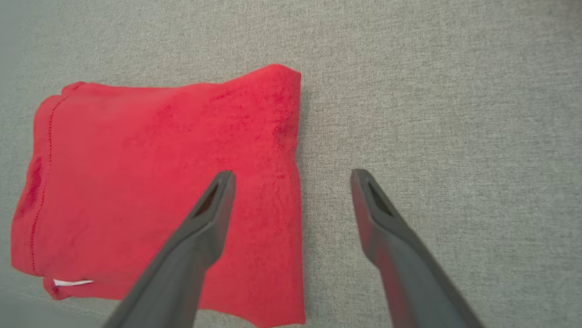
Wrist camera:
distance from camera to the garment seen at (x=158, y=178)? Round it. 0.18 m
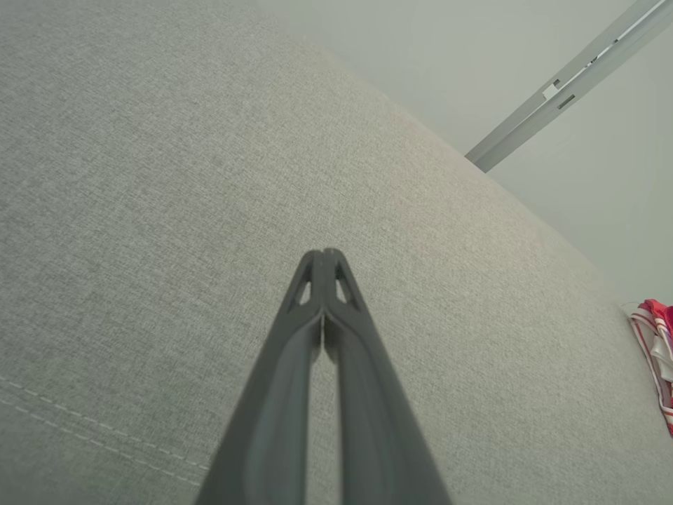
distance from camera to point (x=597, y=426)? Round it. 0.30 m
